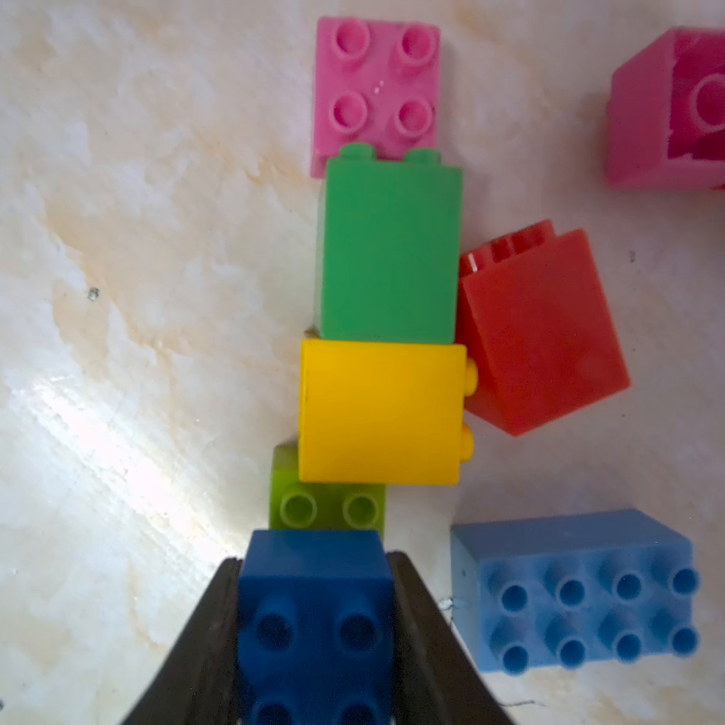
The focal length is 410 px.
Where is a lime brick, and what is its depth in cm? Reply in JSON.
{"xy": [325, 506], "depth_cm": 10.5}
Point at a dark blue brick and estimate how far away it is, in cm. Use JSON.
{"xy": [317, 615], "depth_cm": 7.9}
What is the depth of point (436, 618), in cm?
7.3
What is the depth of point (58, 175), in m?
0.118
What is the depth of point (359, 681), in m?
0.077
